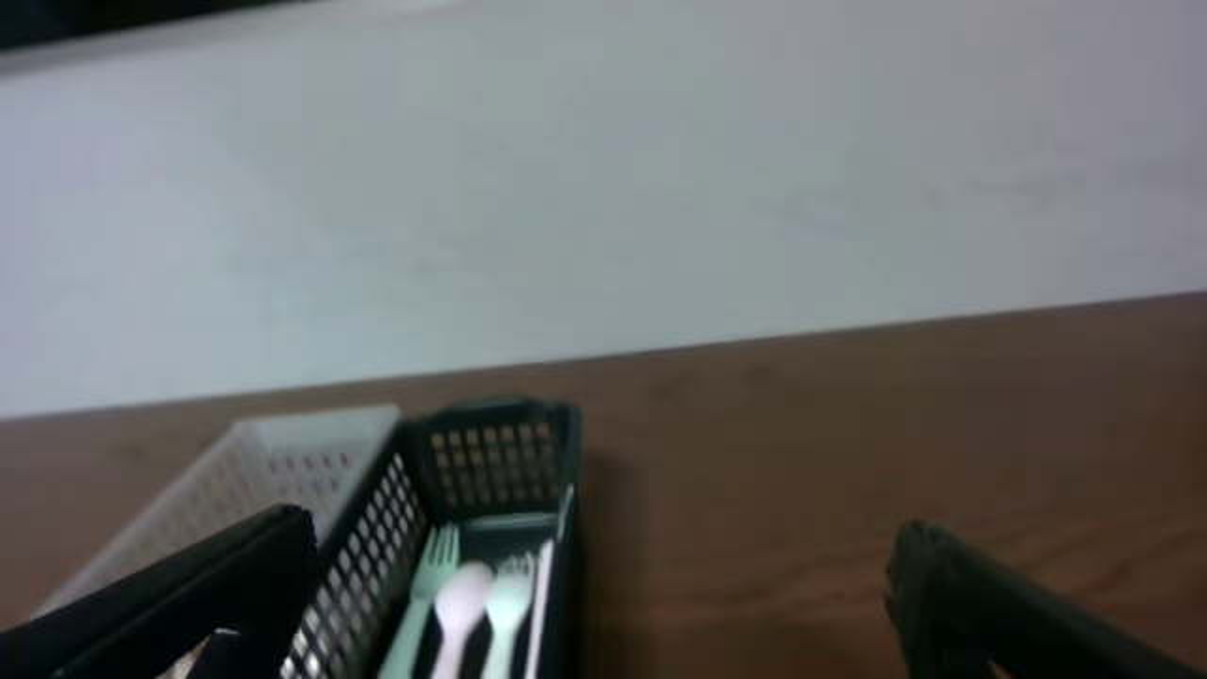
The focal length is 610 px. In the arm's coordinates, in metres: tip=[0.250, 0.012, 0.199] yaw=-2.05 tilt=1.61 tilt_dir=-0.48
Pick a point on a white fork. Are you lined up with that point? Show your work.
White fork: at (442, 553)
Where the gripper would land if lowered vertically: below the image
Error right in the image ~ -0.142 m
Error up in the image ~ 0.234 m
Image right, in the arm's axes = (cos(yaw), sin(yaw)) = (cos(-2.05), sin(-2.05)) = (-0.461, -0.887)
Image up, in the arm's axes = (-sin(yaw), cos(yaw)) = (0.887, -0.461)
Move = error right * image right + error up * image up = -0.142 * (-0.461, -0.887) + 0.234 * (0.887, -0.461) = (0.273, 0.018) m
Target = tip + move = (0.250, 0.012) + (0.273, 0.018) = (0.523, 0.030) m
Distance to move = sqrt(0.273**2 + 0.018**2) = 0.274 m
Lined up (within 0.02 m)? 0.274 >= 0.02, so no
